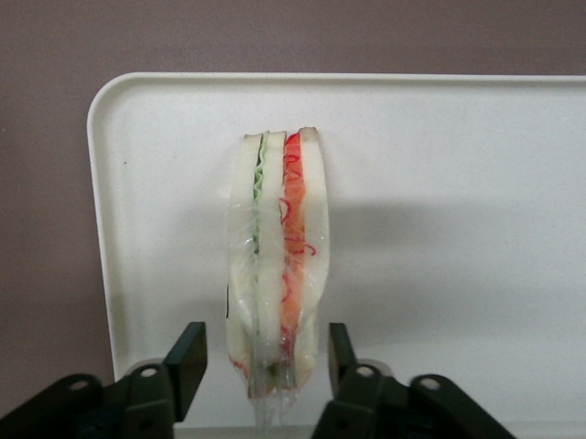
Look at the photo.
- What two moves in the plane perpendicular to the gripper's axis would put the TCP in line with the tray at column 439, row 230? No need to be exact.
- 11 cm right / 4 cm up.
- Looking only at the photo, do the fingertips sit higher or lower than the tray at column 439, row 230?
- Lower.
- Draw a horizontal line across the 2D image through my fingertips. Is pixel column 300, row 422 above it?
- No.
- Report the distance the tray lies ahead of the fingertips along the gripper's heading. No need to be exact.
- 8 cm.
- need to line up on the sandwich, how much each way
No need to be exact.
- 0 cm right / 4 cm up.
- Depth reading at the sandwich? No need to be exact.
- 16 cm.
